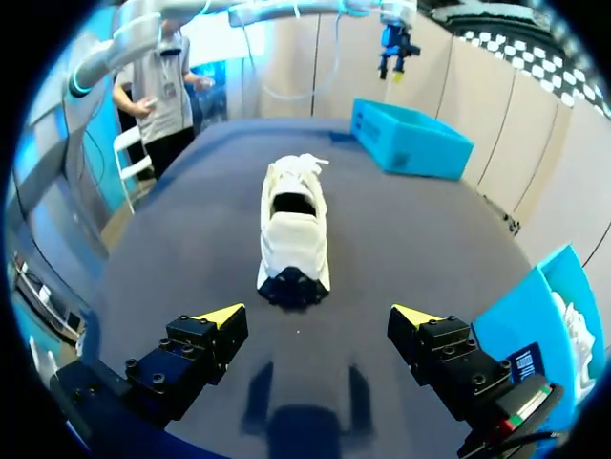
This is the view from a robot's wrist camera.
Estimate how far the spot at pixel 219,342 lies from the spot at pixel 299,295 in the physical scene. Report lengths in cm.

14.4cm

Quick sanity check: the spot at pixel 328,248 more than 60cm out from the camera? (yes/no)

no

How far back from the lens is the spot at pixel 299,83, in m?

1.496m

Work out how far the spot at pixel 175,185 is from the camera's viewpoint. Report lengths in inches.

16.2in

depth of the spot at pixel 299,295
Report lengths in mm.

219mm

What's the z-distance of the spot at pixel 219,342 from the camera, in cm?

7.8cm

